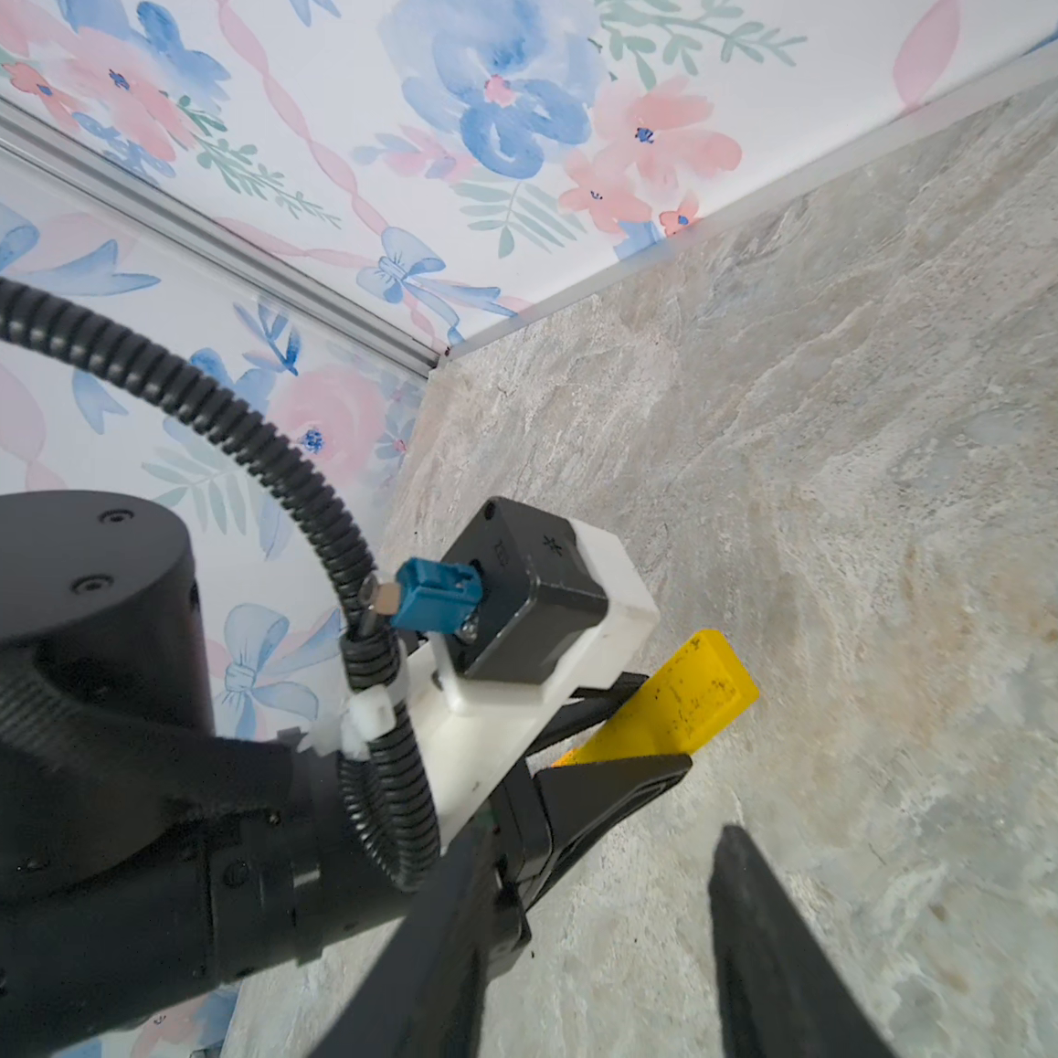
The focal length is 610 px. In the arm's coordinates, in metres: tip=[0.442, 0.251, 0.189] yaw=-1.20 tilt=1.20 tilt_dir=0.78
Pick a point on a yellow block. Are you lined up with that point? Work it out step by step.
Yellow block: at (697, 694)
Going straight down, the gripper lands at: (994, 896)
Error right in the picture ≈ -0.066 m
Error up in the picture ≈ 0.061 m
Picture right, in the arm's axes = (cos(yaw), sin(yaw)) = (cos(-1.20), sin(-1.20)) = (0.362, -0.932)
Picture up, in the arm's axes = (-sin(yaw), cos(yaw)) = (0.932, 0.362)
Move = error right × picture right + error up × picture up = -0.066 × (0.362, -0.932) + 0.061 × (0.932, 0.362) = (0.033, 0.084) m
Target = tip + move = (0.442, 0.251) + (0.033, 0.084) = (0.475, 0.335) m
Distance to move = √(0.033² + 0.084²) = 0.090 m
Lined up (within 0.02 m)? 0.090 ≥ 0.02, so no
